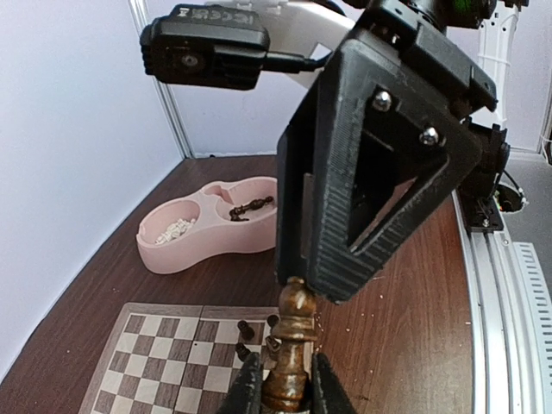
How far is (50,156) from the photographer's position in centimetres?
46.3

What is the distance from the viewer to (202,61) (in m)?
0.107

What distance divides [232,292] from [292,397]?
346mm

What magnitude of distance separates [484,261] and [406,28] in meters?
0.389

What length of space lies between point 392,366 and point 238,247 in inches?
11.54

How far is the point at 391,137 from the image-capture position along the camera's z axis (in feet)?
0.315

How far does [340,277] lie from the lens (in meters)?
0.085

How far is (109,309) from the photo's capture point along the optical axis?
416mm

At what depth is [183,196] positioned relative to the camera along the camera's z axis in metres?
0.654

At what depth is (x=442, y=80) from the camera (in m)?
0.087

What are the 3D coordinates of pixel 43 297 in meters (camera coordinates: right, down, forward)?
(-0.497, 0.171, 0.443)

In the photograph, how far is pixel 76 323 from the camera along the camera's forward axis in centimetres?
39.9

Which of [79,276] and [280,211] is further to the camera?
[79,276]

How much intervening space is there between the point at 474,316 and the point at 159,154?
32.41 inches

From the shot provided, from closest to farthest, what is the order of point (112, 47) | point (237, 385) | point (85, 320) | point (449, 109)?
1. point (237, 385)
2. point (449, 109)
3. point (85, 320)
4. point (112, 47)

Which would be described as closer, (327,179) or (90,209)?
(327,179)

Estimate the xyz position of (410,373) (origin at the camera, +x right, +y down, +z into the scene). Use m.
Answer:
(0.138, 0.174, 0.266)

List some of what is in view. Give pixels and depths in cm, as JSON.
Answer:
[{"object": "pink double bowl", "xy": [207, 228], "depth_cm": 45.5}]
